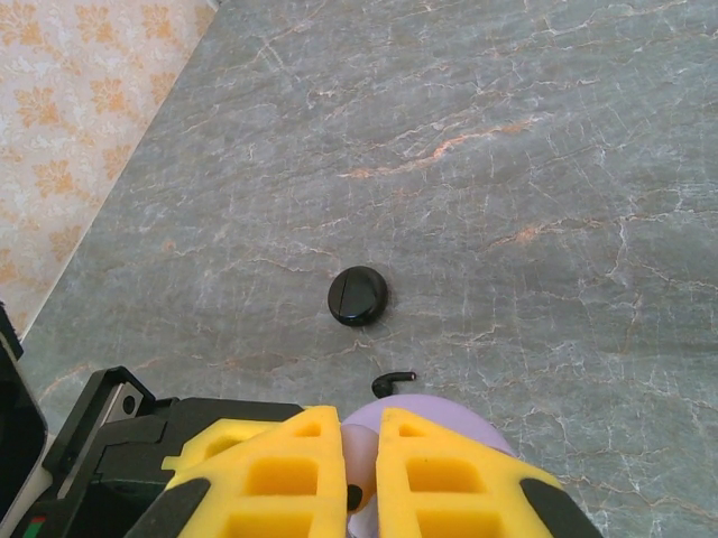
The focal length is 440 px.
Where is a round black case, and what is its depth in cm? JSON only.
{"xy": [359, 296], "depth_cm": 33.8}
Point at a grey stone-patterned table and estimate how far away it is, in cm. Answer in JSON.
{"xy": [505, 135], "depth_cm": 36.3}
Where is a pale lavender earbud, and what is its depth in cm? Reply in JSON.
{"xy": [362, 462], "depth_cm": 8.4}
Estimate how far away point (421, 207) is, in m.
0.37
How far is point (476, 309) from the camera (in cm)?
31.5
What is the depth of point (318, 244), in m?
0.40
